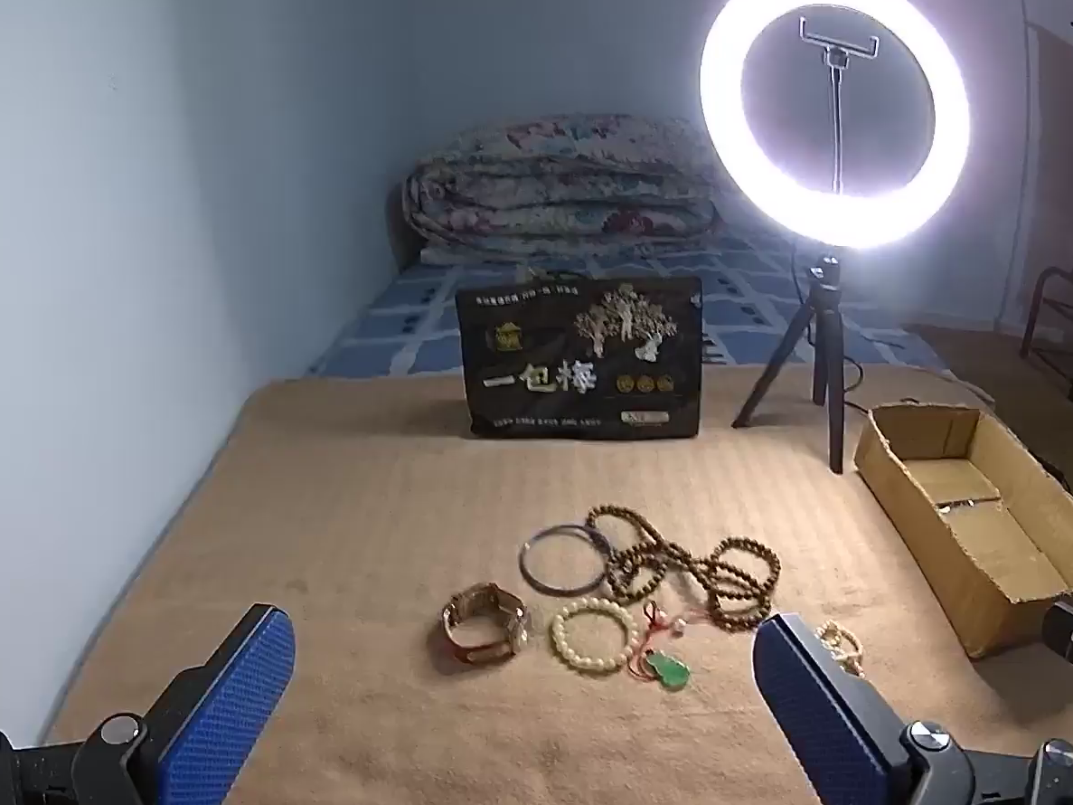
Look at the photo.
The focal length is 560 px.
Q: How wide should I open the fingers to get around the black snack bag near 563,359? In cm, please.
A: about 15.6 centimeters
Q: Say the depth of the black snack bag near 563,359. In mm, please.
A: about 539 millimeters
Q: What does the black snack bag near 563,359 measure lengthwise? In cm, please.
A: about 23.4 centimeters
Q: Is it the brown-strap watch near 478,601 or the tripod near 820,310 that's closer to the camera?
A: the brown-strap watch
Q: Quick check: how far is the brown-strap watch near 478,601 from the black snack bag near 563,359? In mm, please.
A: about 262 millimeters
